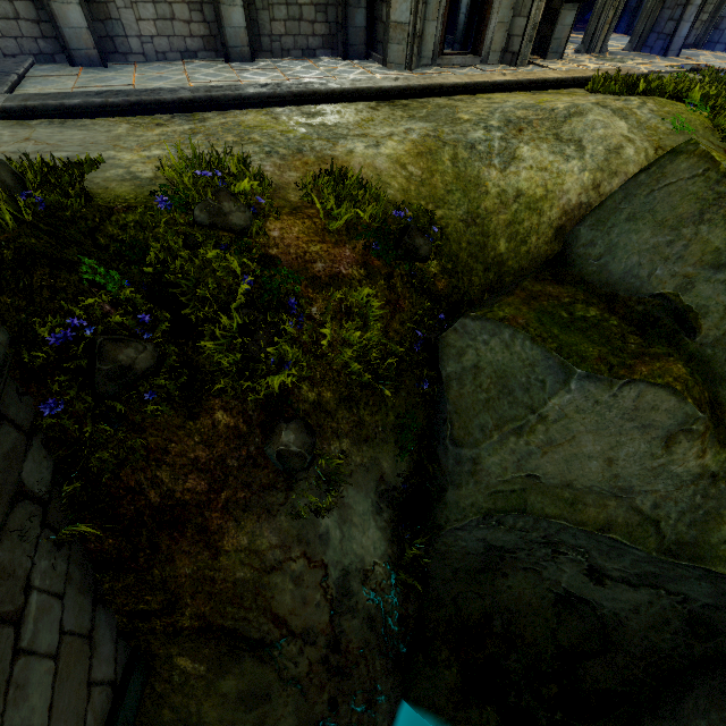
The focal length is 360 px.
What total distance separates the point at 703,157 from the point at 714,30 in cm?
1544

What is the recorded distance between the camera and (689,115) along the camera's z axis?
23.4ft

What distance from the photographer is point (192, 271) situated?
4.26 m

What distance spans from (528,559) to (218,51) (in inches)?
546

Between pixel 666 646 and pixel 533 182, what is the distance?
8.00 metres

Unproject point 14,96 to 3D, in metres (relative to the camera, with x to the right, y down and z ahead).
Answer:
(-6.08, -4.63, 6.32)

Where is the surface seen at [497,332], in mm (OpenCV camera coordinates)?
(1933, -432, 5219)

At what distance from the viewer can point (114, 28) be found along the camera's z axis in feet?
28.3

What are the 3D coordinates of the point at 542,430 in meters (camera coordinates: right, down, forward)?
(2.42, 0.91, 4.88)

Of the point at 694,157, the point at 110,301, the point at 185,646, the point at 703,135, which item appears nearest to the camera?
the point at 110,301

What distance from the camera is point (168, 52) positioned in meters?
9.23

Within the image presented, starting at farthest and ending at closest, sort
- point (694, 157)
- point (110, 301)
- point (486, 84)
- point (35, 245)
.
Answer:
1. point (486, 84)
2. point (694, 157)
3. point (110, 301)
4. point (35, 245)

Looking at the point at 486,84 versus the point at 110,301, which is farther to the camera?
the point at 486,84

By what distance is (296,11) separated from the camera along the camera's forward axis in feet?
31.6

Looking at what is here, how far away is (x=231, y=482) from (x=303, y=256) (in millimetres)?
3051

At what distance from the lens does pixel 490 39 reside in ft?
33.0

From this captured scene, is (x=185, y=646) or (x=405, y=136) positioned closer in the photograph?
(x=185, y=646)

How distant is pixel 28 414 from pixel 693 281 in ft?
24.8

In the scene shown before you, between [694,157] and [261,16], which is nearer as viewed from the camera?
[694,157]

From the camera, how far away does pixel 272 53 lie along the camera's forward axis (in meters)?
10.0

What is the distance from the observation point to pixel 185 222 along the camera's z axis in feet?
14.6

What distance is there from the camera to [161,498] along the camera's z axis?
4043mm

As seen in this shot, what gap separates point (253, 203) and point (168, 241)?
1302 millimetres
